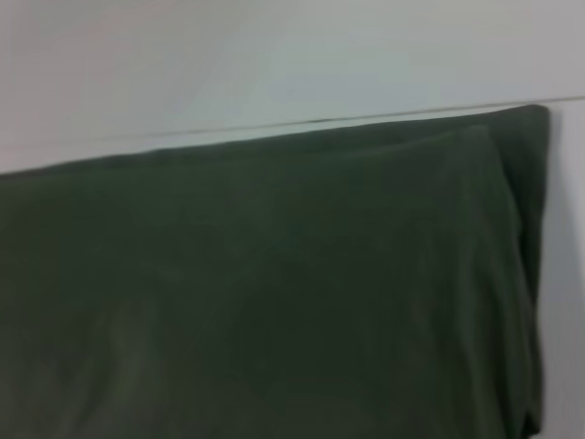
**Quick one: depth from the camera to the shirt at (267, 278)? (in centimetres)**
Approximately 36.4 centimetres.

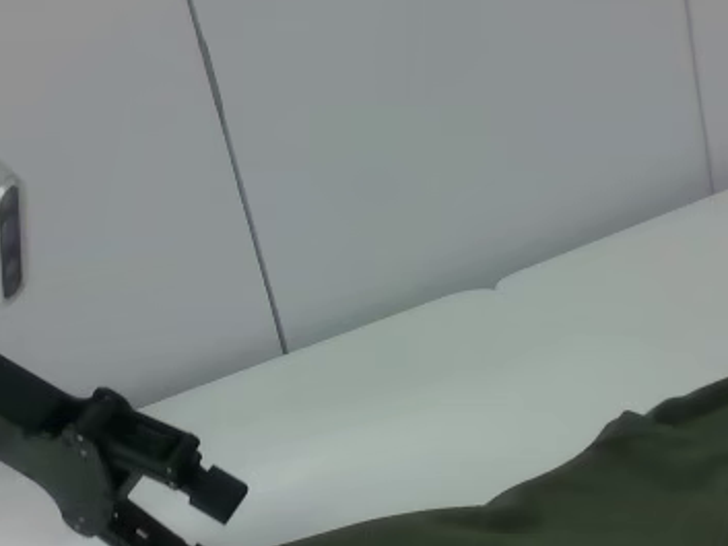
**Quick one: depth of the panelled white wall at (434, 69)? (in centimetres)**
Approximately 93.0 centimetres.

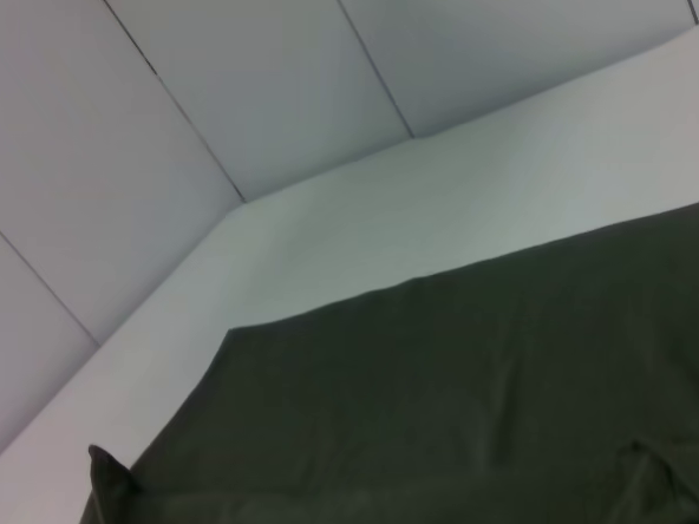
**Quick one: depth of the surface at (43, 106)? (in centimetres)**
Approximately 103.4 centimetres.

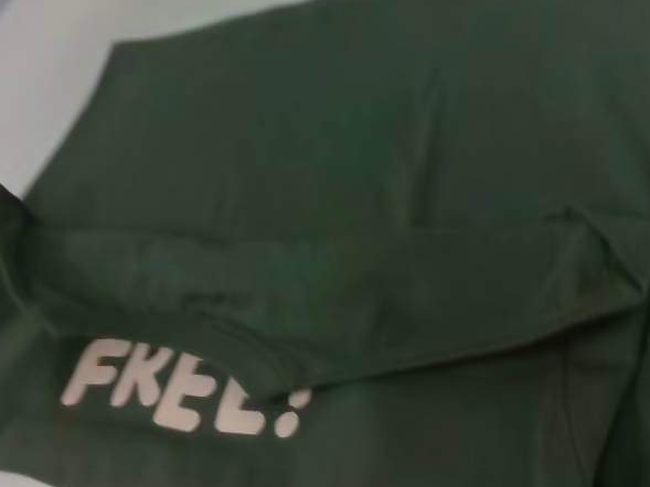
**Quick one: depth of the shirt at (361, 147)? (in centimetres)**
Approximately 44.1 centimetres.

